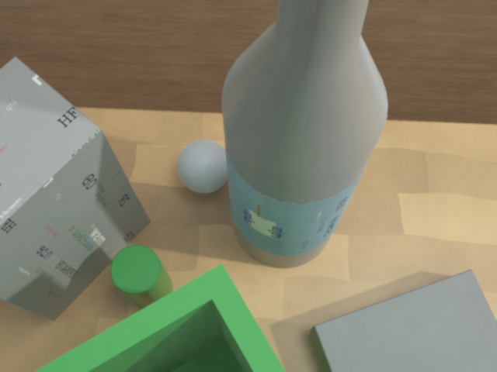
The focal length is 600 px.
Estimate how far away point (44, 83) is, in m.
0.305
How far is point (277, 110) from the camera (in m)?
0.238
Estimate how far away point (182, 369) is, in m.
0.408
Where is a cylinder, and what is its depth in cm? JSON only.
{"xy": [140, 275], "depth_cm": 36.7}
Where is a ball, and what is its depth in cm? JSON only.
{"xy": [203, 166], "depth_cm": 42.2}
